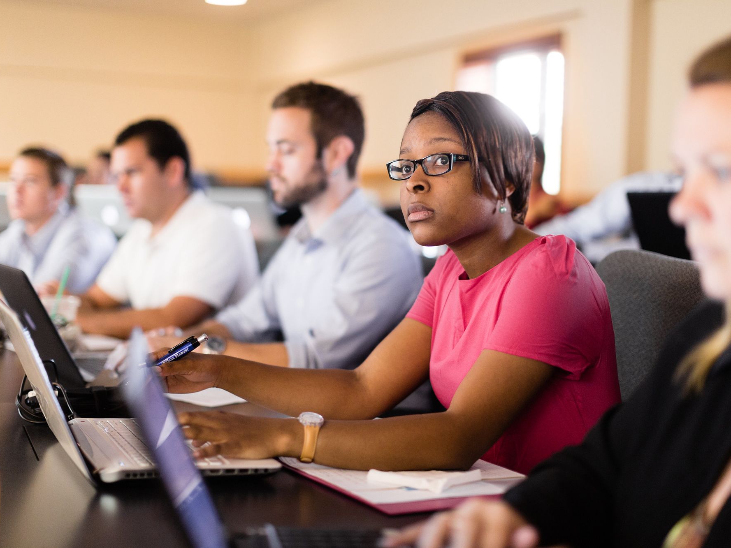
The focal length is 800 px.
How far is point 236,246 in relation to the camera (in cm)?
264

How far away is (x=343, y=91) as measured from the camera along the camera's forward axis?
2.24m

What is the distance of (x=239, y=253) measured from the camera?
2.65 meters

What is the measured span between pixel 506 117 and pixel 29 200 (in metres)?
2.51

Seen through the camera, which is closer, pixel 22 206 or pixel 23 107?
pixel 22 206

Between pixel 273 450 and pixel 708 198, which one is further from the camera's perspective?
pixel 273 450

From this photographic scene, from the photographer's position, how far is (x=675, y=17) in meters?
4.78

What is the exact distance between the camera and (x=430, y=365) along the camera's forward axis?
1.39m

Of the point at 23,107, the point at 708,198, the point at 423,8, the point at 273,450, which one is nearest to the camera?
the point at 708,198

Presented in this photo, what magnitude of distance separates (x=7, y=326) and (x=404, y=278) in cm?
106

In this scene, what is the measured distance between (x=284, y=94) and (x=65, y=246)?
140 cm

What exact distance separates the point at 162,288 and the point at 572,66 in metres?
3.63

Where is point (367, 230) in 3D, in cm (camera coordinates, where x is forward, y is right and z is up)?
(207, 0, 11)

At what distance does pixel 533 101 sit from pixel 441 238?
4764 millimetres

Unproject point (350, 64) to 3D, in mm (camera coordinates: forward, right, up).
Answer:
(7591, -144, 1984)

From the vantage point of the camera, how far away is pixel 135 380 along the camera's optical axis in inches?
31.4

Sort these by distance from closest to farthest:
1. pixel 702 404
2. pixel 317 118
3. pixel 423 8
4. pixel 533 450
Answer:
pixel 702 404 < pixel 533 450 < pixel 317 118 < pixel 423 8

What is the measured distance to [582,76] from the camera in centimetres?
528

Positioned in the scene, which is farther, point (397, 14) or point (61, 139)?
point (61, 139)

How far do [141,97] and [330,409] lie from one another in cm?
814

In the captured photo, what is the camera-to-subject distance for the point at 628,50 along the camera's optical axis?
4907mm

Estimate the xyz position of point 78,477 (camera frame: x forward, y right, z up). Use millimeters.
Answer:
(976, -349, -247)

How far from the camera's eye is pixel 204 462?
37.1 inches
